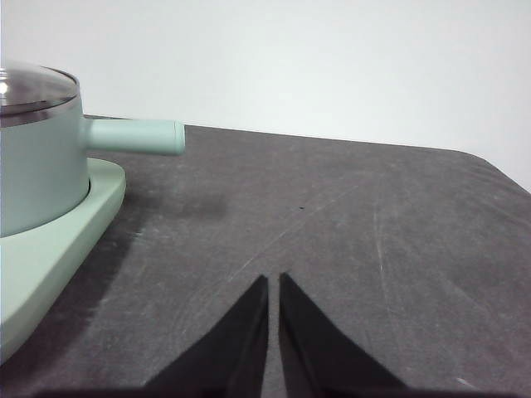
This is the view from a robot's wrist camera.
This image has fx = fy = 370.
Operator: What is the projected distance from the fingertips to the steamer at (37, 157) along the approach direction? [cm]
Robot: 15.4
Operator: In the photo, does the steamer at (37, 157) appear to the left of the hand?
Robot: Yes.
